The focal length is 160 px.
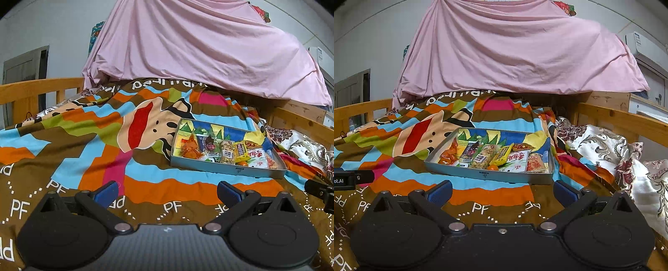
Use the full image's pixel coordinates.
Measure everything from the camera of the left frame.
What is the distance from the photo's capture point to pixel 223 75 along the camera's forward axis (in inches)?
28.38

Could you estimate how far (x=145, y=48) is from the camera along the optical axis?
79.4 cm

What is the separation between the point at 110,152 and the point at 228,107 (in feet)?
1.838

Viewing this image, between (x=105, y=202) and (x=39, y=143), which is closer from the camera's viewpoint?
(x=105, y=202)

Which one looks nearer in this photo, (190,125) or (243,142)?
(243,142)

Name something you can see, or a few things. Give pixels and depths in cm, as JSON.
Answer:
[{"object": "striped blanket", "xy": [63, 146], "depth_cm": 25.9}]

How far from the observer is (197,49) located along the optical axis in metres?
0.738

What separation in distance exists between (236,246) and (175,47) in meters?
0.939

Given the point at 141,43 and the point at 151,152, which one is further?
the point at 141,43

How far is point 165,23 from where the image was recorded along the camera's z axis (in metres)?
0.748

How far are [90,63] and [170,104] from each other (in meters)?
0.587

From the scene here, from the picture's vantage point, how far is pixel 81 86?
28.07 inches

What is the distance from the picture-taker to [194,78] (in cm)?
74.5

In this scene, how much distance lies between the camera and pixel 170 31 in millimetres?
753

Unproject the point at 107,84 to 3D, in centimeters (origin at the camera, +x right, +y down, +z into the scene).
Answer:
(-33.8, -33.6, 76.7)

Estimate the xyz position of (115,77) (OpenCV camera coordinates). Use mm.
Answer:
(-305, -390, 802)

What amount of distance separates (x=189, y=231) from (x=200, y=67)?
833 millimetres

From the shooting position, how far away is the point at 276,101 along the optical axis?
725 mm
